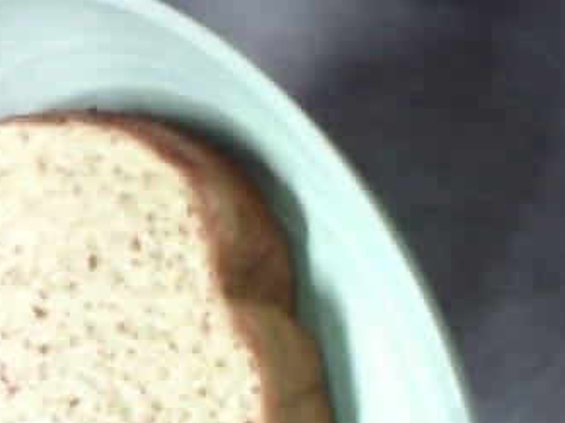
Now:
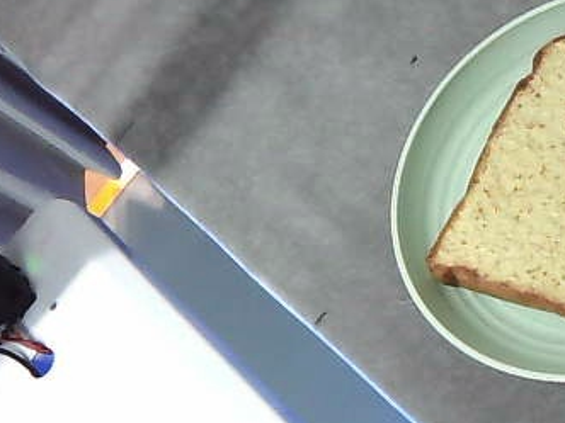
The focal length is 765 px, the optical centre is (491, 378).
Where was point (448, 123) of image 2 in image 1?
hidden
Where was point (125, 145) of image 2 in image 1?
out of view
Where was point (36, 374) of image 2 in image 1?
out of view
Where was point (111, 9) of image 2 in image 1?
out of view
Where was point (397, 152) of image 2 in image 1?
hidden
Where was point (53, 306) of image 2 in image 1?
out of view
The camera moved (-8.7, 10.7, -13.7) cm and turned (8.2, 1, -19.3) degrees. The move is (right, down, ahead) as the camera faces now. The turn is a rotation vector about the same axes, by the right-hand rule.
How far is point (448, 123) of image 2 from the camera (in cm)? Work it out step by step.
Same point in image 1: hidden, so can't triangulate
Depth: about 40.4 cm
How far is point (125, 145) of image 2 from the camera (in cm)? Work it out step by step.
Same point in image 1: out of view, so can't triangulate
Depth: about 50.9 cm
